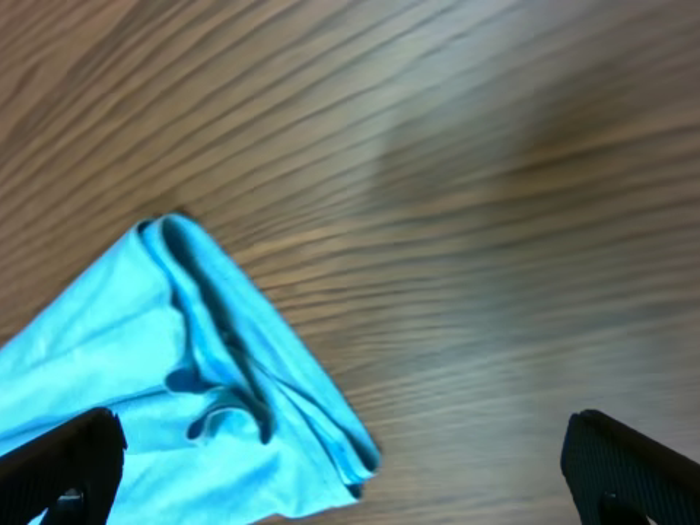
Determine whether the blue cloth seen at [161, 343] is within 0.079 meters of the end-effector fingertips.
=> No
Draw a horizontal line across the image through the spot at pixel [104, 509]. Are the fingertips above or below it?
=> Above
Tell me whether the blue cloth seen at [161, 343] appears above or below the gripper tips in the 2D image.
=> Above
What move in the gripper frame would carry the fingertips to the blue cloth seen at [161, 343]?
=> Left 0.101 meters, down 0.079 meters, forward 0.145 meters
